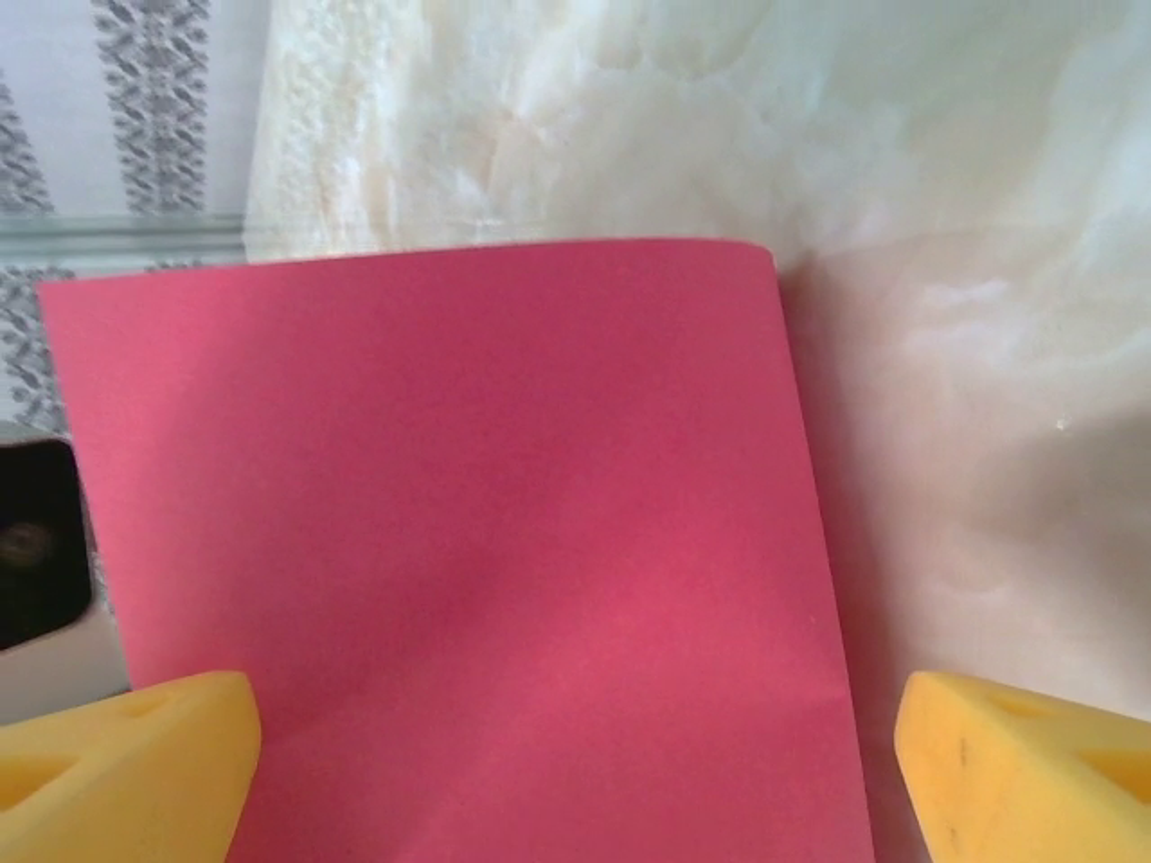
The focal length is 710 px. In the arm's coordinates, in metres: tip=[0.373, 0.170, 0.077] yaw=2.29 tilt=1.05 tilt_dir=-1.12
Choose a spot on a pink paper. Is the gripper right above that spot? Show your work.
Pink paper: pixel (481, 498)
Spot straight below the gripper: (891, 595)
Gap right in the picture ≈ -0.024 m
Gap up in the picture ≈ 0.023 m
Picture right, in the arm's axes = (cos(yaw), sin(yaw)) = (cos(2.29), sin(2.29)) = (-0.659, 0.752)
Picture up, in the arm's axes = (-sin(yaw), cos(yaw)) = (-0.752, -0.659)
Move = gap right × picture right + gap up × picture up = -0.024 × (-0.659, 0.752) + 0.023 × (-0.752, -0.659) = (-0.001, -0.033) m
New position = tip + move = (0.373, 0.170) + (-0.001, -0.033) = (0.372, 0.137) m
Length of the move = √((-0.001)² + (-0.033)²) = 0.033 m
Lined up (within 0.02 m)? 0.033 ≥ 0.02, so no
